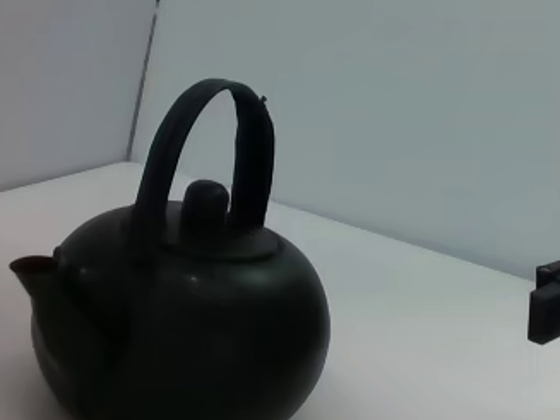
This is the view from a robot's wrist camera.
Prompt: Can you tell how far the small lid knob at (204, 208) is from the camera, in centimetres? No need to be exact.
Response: 46 centimetres

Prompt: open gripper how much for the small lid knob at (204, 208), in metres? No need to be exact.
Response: 0.02 metres

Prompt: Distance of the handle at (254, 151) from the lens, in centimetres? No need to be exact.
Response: 49 centimetres

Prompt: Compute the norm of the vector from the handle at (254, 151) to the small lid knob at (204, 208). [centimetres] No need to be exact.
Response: 5 centimetres

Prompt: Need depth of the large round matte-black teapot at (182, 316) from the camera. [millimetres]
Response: 418 millimetres

